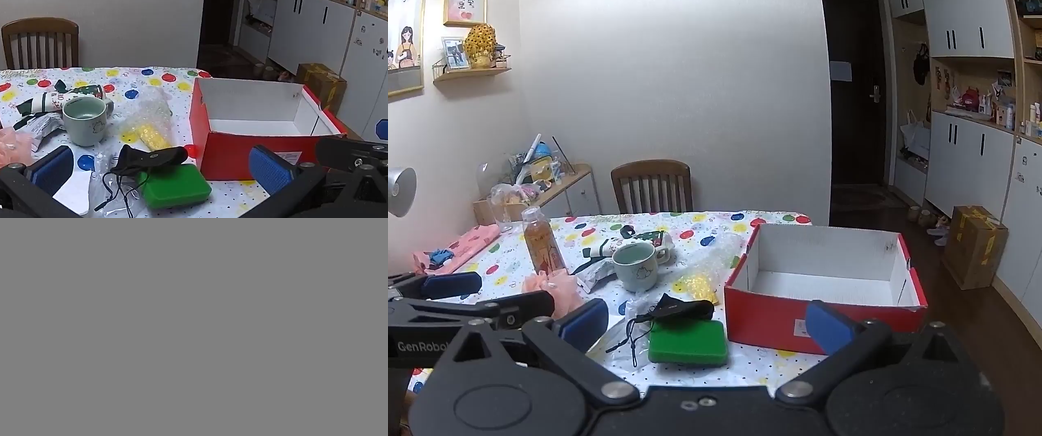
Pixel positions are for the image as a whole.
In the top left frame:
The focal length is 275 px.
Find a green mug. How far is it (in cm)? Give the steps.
Position in the image: (84, 120)
Edges: (63, 121), (106, 121)
Size in the image = 106 − 63 = 43 px
Physical size ≈ 8.3 cm
Depth = focal length × physical size ÷ size in the image = 275 × 8.3 ÷ 43 = 53.1 cm
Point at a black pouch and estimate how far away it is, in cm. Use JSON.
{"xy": [153, 159], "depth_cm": 41.4}
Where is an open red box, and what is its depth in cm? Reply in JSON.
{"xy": [223, 154], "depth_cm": 43.7}
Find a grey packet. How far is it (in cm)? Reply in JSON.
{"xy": [44, 130], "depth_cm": 50.8}
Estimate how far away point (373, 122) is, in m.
1.547
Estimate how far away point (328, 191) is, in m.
0.080
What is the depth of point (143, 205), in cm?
40.2
